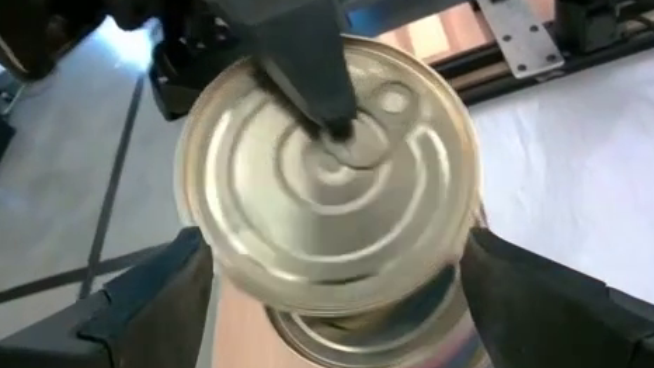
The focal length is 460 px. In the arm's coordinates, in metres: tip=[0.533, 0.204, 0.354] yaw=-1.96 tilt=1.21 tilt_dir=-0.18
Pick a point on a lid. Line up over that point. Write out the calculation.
Lid: pixel (334, 219)
Where the gripper would land: (350, 272)
Offset right in the image ≈ 0.000 m
Offset up in the image ≈ 0.013 m
Image right, in the arm's axes = (cos(yaw), sin(yaw)) = (cos(-1.96), sin(-1.96)) = (-0.379, -0.925)
Image up, in the arm's axes = (-sin(yaw), cos(yaw)) = (0.925, -0.379)
Move = offset right × image right + offset up × image up = 0.000 × (-0.379, -0.925) + 0.013 × (0.925, -0.379) = (0.012, -0.005) m
Target = tip + move = (0.533, 0.204) + (0.012, -0.005) = (0.545, 0.199) m
Distance to move = √(0.012² + (-0.005)²) = 0.013 m
Lined up before the move (within 0.02 m)? 0.013 < 0.02, so yes
